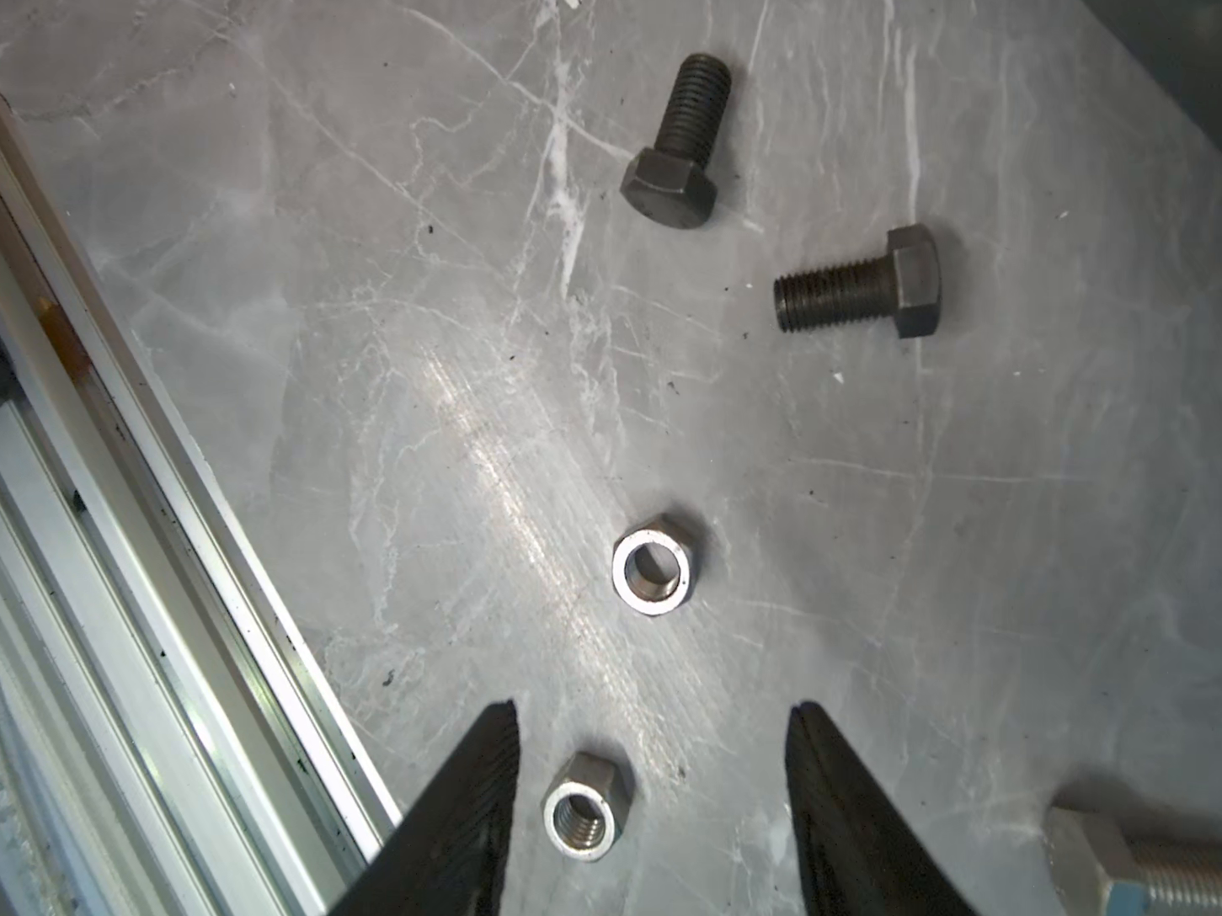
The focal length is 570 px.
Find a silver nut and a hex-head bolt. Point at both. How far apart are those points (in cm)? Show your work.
Silver nut: pixel (588, 797), depth ≈ 17.7 cm
Hex-head bolt: pixel (666, 187), depth ≈ 14.8 cm
Offset in the image plane ≈ 16.9 cm
Depth offset = 17.7 - 14.8 = 2.9 cm
Distance = √(offset in the image plane² + depth offset²) = √(16.9² + 2.9²) = 17.1 cm
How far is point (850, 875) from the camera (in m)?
0.07
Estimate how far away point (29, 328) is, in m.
0.23
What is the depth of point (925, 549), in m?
0.16
